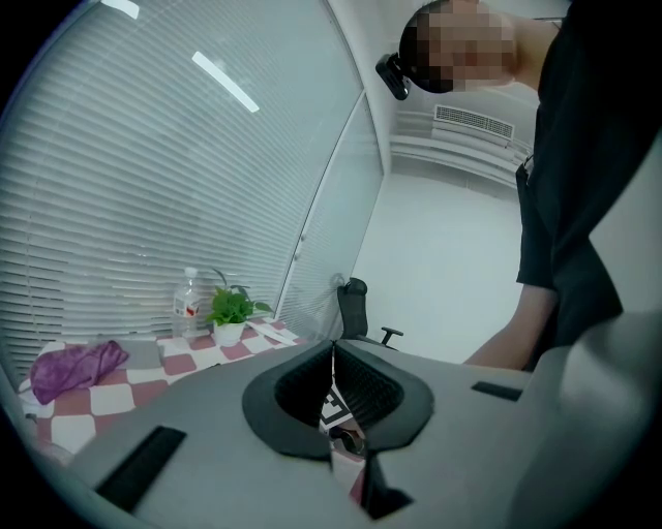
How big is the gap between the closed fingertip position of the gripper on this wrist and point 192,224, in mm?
503

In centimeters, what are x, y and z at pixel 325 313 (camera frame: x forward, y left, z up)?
(146.1, 7.1, -48.3)

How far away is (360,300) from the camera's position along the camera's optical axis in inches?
67.67

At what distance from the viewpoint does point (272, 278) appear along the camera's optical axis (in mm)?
720

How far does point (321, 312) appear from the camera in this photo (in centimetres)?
137.1

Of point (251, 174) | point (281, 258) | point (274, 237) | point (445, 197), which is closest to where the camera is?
point (251, 174)

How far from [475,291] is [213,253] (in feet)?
7.383

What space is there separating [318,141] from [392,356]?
35.58 inches

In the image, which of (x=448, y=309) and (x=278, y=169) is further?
(x=448, y=309)

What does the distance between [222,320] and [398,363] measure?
0.462m

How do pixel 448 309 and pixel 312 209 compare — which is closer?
pixel 312 209

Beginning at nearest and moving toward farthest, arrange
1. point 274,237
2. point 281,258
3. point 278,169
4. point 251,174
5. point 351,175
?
1. point 251,174
2. point 278,169
3. point 274,237
4. point 281,258
5. point 351,175

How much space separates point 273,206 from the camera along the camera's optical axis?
59.4cm

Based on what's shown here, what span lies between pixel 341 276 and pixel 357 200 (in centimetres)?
74.2

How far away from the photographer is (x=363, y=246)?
6.135ft

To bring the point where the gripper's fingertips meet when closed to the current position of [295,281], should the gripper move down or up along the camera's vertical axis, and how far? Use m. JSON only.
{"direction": "down", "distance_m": 0.050}

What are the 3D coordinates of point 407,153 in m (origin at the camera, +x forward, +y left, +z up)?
(1.722, -0.998, 1.486)

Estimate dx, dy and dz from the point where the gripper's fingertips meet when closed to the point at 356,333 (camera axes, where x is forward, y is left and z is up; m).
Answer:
(1.366, -0.229, -0.646)

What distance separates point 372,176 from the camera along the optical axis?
5.016ft

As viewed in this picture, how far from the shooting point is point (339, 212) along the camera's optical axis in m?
1.120

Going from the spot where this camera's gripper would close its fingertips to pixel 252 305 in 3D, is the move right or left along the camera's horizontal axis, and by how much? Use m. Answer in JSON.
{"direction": "left", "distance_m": 0.284}

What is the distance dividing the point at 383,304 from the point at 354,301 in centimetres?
36.5

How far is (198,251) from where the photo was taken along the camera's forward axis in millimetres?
390

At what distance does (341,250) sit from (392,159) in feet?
5.555

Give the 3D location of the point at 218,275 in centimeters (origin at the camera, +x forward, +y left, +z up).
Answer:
(47.4, 39.8, -4.1)

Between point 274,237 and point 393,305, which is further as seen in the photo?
point 393,305

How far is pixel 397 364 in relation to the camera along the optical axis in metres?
0.069
